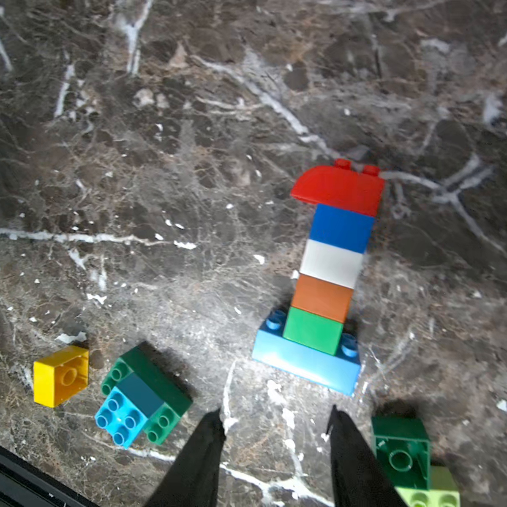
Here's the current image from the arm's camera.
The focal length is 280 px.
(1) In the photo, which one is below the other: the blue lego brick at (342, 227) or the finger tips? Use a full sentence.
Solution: The finger tips appear below the blue lego brick at (342, 227) in the photo.
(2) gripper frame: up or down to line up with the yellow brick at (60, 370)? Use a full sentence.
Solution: In the gripper frame, the vertical direction toward the yellow brick at (60, 370) is down.
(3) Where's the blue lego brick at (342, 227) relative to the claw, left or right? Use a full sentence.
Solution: Relative to the end effector, the blue lego brick at (342, 227) falls on the right.
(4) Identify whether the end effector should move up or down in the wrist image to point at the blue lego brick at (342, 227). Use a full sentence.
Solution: To line up on the blue lego brick at (342, 227), the camera view shows the gripper should go up.
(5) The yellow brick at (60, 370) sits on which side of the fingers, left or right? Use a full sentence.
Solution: Relative to the end effector, the yellow brick at (60, 370) falls on the left.
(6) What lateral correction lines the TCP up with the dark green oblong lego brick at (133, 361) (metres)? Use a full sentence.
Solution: The left/right gap between the gripper fingers and the dark green oblong lego brick at (133, 361) measures 0.109 meters to the left.
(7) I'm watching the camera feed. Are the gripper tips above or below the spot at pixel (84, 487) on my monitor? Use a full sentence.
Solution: The gripper tips appear above the spot at pixel (84, 487) in the picture.
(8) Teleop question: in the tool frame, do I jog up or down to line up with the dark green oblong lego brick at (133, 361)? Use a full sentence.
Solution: For pointing at the dark green oblong lego brick at (133, 361), the required vertical shift in the gripper's frame is down.
